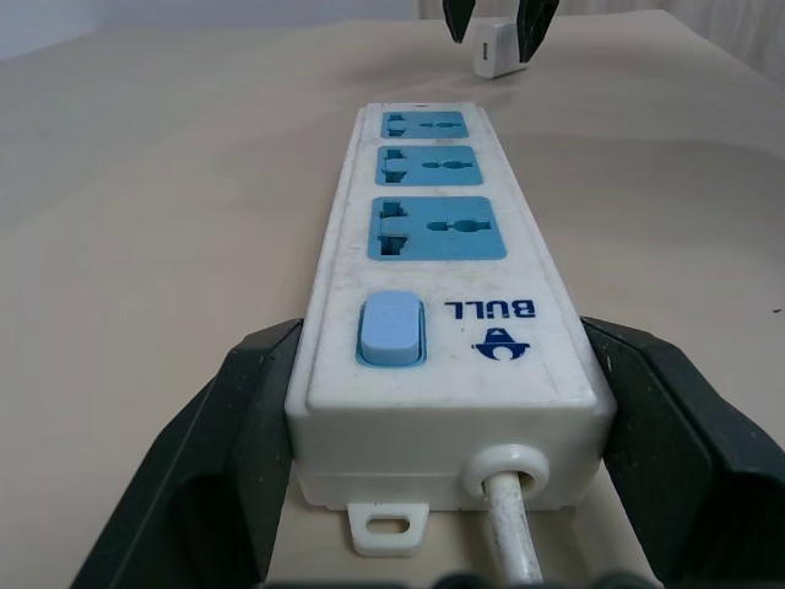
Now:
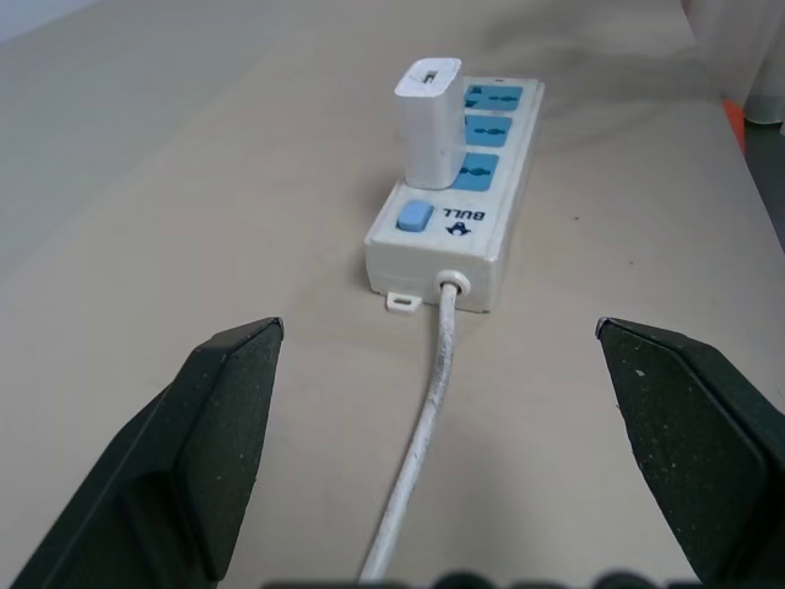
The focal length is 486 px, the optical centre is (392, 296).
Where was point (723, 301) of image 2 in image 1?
out of view
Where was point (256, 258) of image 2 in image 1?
hidden
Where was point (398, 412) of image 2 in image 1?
out of view
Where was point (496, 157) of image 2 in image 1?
moved
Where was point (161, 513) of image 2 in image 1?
on the gripper
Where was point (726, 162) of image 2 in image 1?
out of view
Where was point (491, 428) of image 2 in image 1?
out of view
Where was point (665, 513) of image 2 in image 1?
on the gripper
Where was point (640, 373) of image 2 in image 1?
on the gripper
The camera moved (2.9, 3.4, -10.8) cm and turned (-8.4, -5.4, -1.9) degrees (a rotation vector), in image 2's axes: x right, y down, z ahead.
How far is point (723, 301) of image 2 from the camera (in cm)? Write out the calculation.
In image 1: out of view, so can't triangulate
Depth ≈ 20.0 cm
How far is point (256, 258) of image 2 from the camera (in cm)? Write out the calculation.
In image 1: hidden, so can't triangulate
Depth ≈ 24.6 cm
